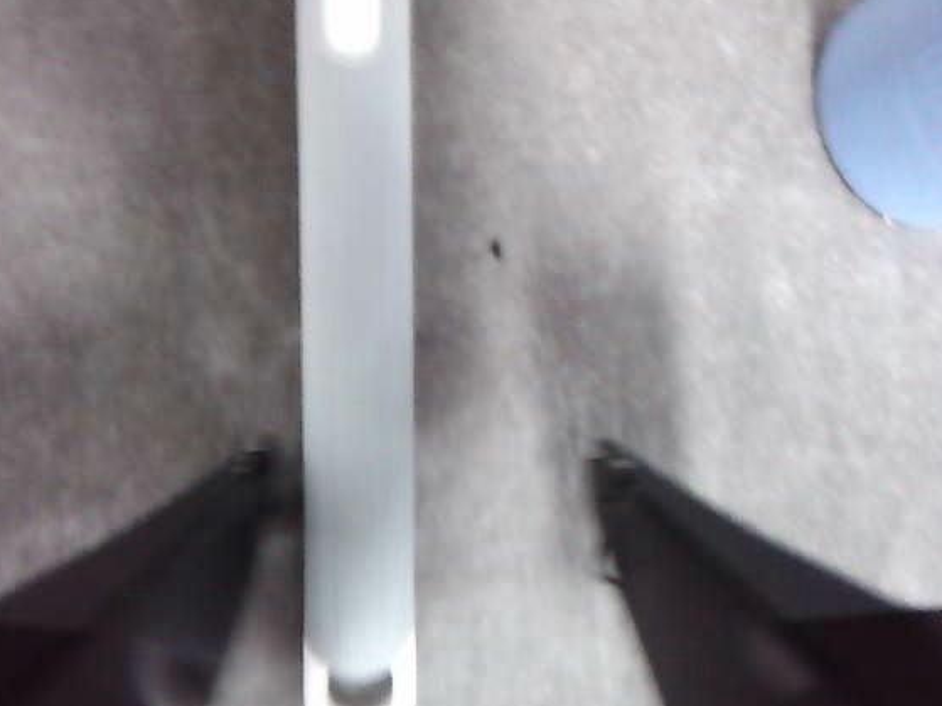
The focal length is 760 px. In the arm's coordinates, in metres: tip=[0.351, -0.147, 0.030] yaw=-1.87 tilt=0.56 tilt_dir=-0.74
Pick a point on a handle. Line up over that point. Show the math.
Handle: pixel (354, 315)
Spot straight below the gripper: (409, 488)
Error right in the picture ≈ -0.014 m
Error up in the picture ≈ 0.029 m
Picture right, in the arm's axes = (cos(yaw), sin(yaw)) = (cos(-1.87), sin(-1.87)) = (-0.295, -0.956)
Picture up, in the arm's axes = (-sin(yaw), cos(yaw)) = (0.956, -0.295)
Move = error right × picture right + error up × picture up = -0.014 × (-0.295, -0.956) + 0.029 × (0.956, -0.295) = (0.032, 0.005) m
Goal = tip + move = (0.351, -0.147) + (0.032, 0.005) = (0.383, -0.142) m
Length of the move = √(0.032² + 0.005²) = 0.032 m
Lined up to begin with (within 0.02 m)? 0.032 ≥ 0.02, so no
